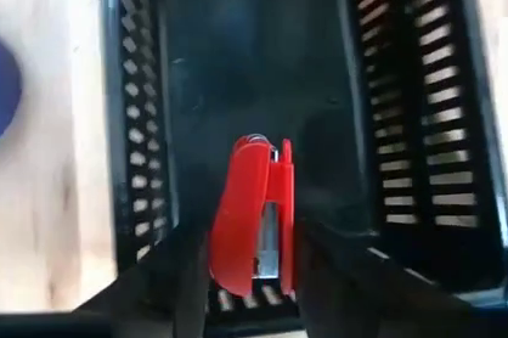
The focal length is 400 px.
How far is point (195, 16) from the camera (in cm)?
15.9
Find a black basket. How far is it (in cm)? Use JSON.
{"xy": [300, 40], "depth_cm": 16.3}
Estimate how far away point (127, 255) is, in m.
0.099
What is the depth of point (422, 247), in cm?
13.6
